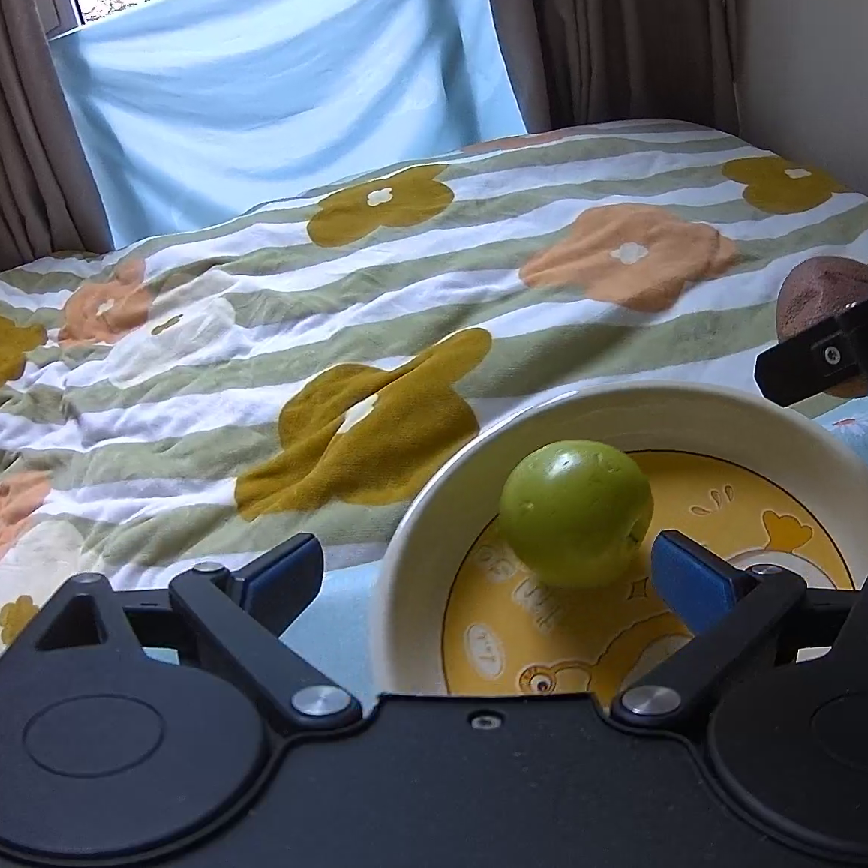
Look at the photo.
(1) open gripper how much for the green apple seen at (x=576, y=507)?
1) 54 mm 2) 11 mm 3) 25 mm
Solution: 1
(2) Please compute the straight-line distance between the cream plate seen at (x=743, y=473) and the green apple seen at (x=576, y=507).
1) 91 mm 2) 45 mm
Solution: 1
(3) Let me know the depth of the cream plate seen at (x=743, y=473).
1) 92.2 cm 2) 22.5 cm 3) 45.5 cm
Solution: 2
